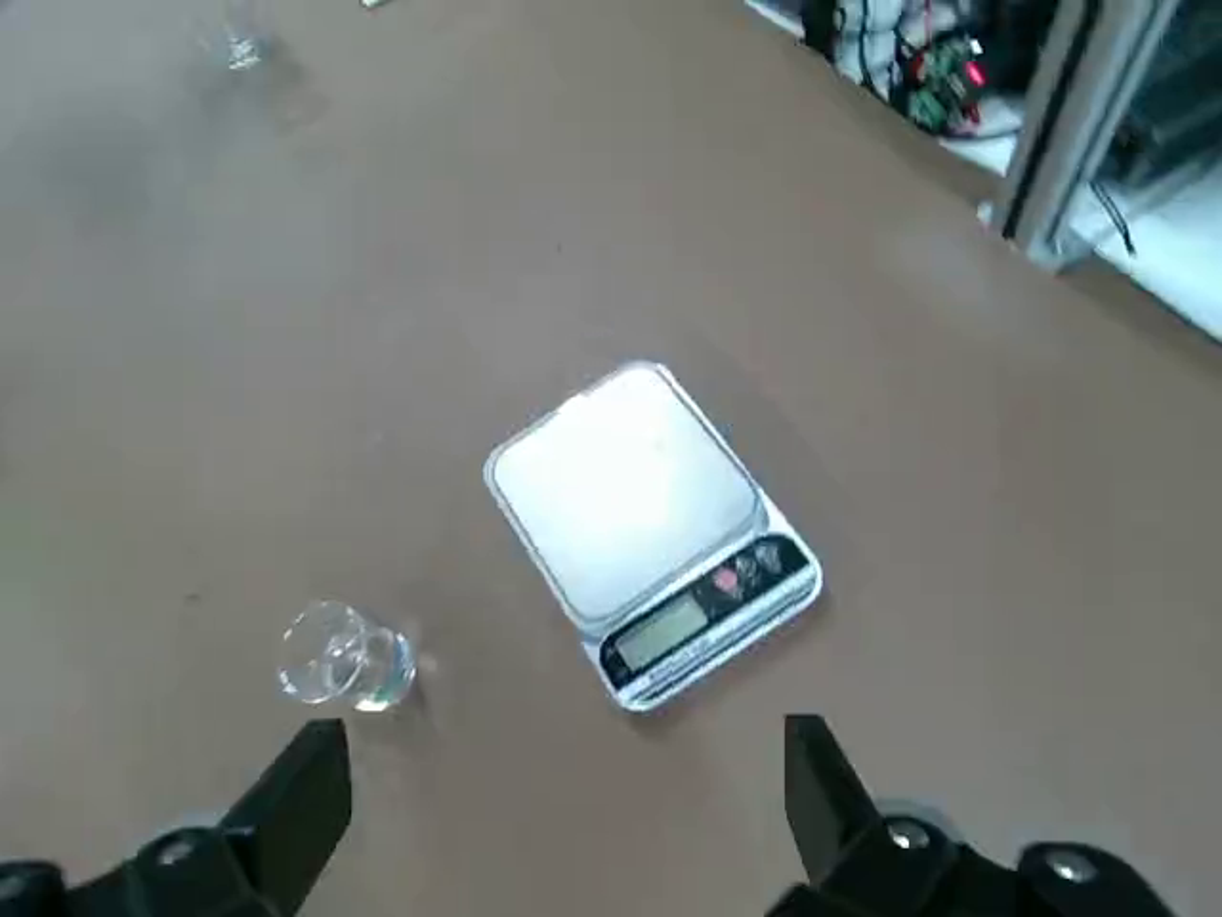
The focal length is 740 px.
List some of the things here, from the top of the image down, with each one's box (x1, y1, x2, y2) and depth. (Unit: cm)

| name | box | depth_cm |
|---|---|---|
| silver digital scale | [485, 363, 823, 711] | 45.0 |
| clear glass cup | [279, 600, 416, 713] | 45.3 |

